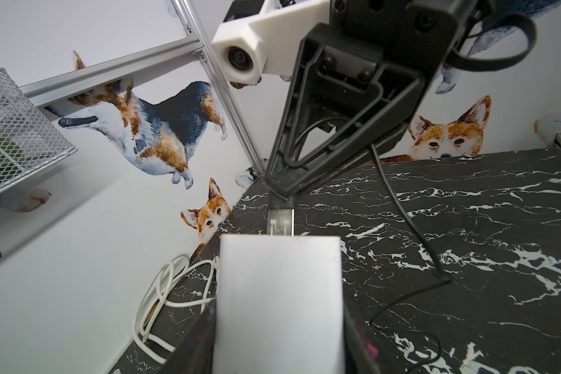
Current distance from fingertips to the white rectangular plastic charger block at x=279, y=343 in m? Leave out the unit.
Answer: 0.027
